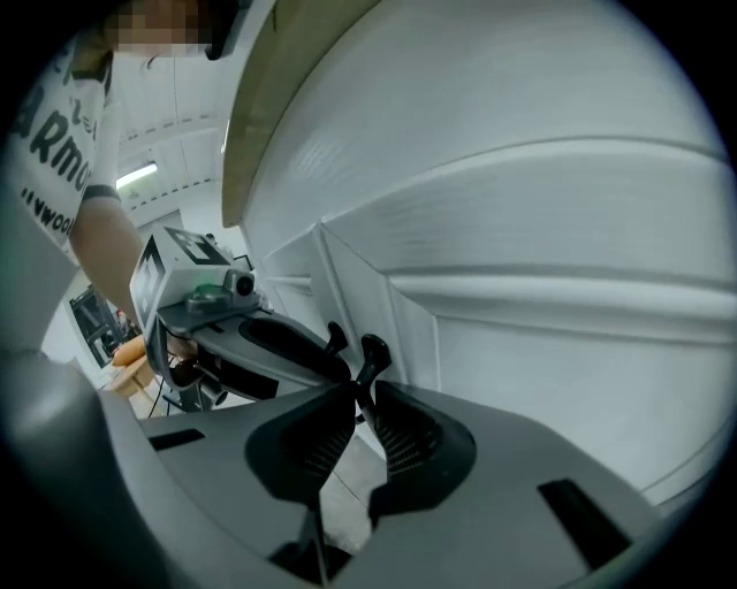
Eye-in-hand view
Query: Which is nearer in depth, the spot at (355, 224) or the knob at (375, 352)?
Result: The spot at (355, 224) is nearer.
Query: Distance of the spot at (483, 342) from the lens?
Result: The depth is 62mm.
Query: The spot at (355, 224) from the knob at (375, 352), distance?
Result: Best guess: 76mm.
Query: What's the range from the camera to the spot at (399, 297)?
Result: Its depth is about 95mm.
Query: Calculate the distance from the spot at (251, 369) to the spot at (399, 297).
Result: Estimated: 98mm.
